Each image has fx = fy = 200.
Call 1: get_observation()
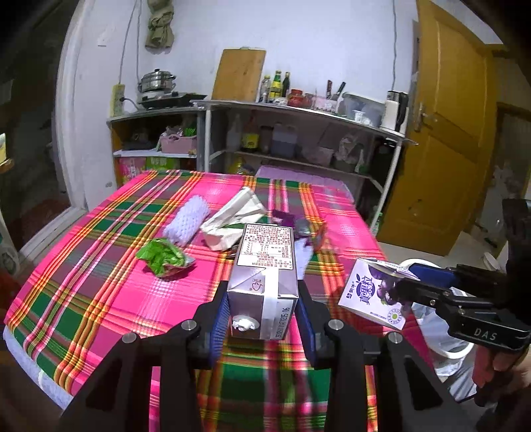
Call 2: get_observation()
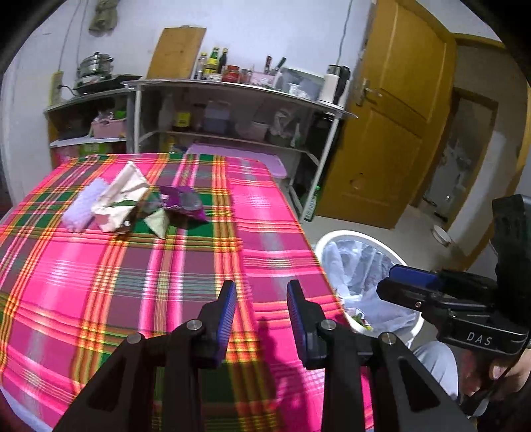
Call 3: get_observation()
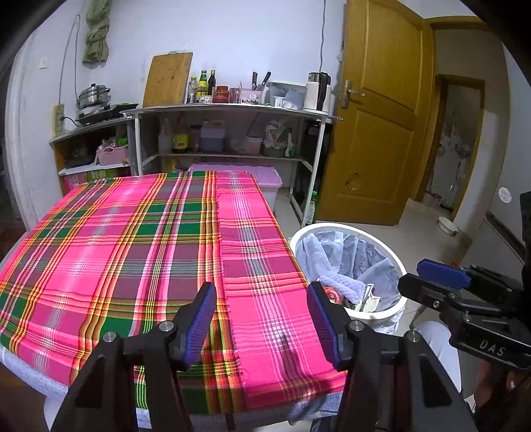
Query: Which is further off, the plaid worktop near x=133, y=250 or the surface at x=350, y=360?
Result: The plaid worktop near x=133, y=250
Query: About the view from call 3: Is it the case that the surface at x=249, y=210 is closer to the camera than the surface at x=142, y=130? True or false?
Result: True
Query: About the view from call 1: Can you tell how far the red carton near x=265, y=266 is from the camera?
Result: 11.6 centimetres
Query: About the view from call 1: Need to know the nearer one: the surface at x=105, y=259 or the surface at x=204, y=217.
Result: The surface at x=105, y=259
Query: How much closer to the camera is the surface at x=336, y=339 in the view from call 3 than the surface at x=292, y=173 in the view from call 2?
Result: 145.7 centimetres
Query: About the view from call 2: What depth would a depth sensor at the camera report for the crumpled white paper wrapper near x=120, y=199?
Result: 21.1 centimetres
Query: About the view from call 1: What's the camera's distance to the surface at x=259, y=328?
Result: 11.5 centimetres
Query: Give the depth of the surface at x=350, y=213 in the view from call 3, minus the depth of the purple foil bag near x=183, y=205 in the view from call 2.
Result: 117.9 centimetres
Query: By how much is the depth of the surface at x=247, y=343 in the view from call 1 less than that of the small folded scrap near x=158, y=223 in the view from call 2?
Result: 5.1 centimetres
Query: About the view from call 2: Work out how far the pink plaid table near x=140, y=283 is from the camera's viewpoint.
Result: 17.8 centimetres
